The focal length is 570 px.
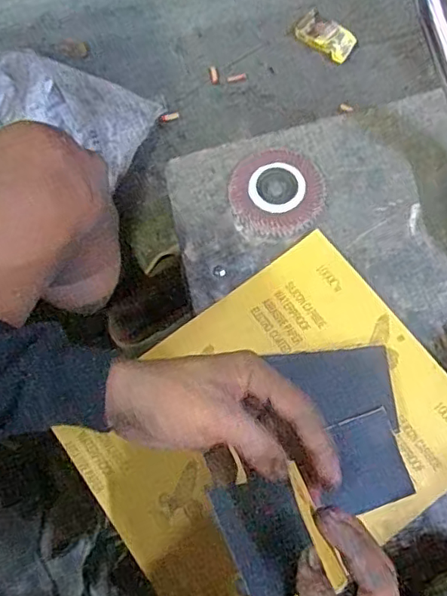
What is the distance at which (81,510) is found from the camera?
2.621 feet

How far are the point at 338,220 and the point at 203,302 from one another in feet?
0.465

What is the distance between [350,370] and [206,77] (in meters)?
0.814

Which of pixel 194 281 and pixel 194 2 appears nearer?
pixel 194 281

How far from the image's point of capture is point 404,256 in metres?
0.499

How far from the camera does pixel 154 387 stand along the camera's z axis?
1.094 feet

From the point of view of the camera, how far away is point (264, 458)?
0.338 meters

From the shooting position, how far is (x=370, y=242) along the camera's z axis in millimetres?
504

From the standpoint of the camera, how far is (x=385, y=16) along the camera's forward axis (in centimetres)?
113.6

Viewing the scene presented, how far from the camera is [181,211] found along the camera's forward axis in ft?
1.708

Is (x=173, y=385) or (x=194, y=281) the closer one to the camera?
(x=173, y=385)

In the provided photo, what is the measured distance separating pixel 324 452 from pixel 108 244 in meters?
0.306

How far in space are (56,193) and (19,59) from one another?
59.9 centimetres

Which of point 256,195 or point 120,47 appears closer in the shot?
point 256,195

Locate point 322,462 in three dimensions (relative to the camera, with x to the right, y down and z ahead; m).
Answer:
(0.061, 0.101, 0.348)

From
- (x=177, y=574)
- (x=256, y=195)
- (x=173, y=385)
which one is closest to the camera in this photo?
(x=173, y=385)

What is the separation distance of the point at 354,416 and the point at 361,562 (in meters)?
0.151

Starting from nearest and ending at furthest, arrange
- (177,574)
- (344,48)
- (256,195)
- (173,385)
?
(173,385) < (177,574) < (256,195) < (344,48)

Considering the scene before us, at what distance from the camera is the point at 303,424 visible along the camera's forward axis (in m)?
0.354

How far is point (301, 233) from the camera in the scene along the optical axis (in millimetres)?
506

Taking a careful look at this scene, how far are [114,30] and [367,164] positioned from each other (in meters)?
0.829

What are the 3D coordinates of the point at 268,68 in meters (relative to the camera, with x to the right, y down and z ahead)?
(0.088, -0.443, 1.109)

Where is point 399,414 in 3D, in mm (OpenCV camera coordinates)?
(141, 93, 451)
